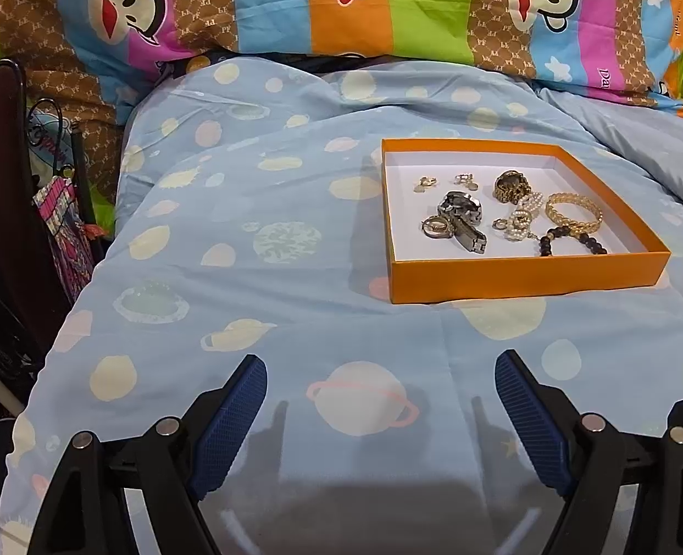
Question: Find the depth of the point at (601, 101). Answer in centimetres.
Answer: approximately 49.5 centimeters

Question: Along the viewing direction, how far away is the point at (123, 215)? Answer in centimetres.
Answer: approximately 45.0 centimeters

Question: does the point at (267, 408) sit closer to the lens than the point at (422, 75) does
Yes or no?
Answer: yes

Question: I need to know which of the point at (379, 13) and the point at (539, 374) is farther from the camera.
Answer: the point at (379, 13)

Question: Compute the depth of the point at (195, 92) in camera coordinates. Answer in centimetres.
Answer: approximately 48.1 centimeters

